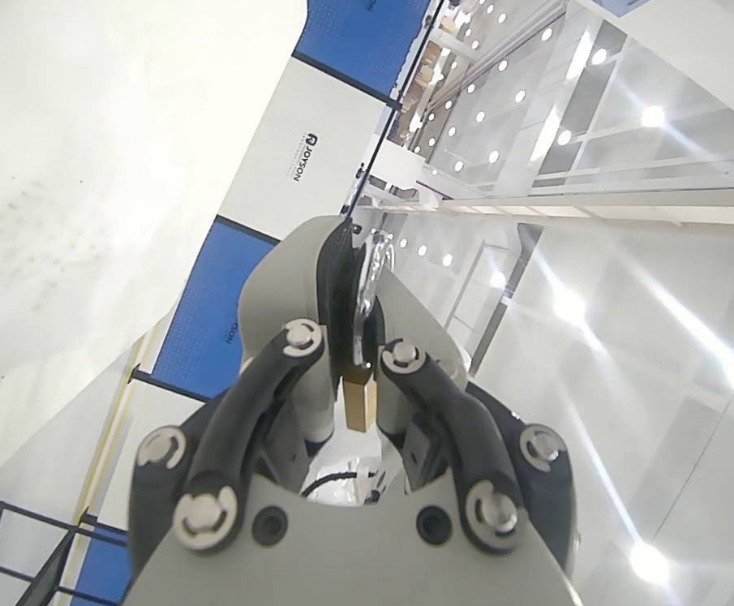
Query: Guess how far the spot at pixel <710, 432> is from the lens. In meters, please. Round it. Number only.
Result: 6.51
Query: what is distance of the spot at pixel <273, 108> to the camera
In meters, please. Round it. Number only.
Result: 2.91
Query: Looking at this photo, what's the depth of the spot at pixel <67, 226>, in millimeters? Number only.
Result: 241
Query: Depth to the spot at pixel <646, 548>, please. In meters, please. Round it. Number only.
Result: 6.39
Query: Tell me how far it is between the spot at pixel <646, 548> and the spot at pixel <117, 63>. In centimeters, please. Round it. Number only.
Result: 876
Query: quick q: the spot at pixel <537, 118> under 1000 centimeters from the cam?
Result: yes
